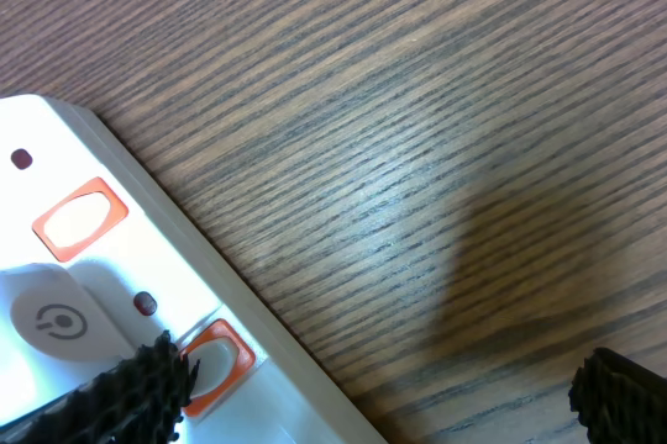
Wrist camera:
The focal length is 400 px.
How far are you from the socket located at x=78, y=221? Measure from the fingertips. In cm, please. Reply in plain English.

Distance from the fingertips to the socket located at x=78, y=221: 9.3 cm.

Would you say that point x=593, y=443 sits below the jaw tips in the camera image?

Yes.

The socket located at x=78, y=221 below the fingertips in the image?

No.

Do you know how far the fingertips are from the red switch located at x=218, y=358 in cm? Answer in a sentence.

The gap from the gripper tips to the red switch located at x=218, y=358 is around 4.6 cm.

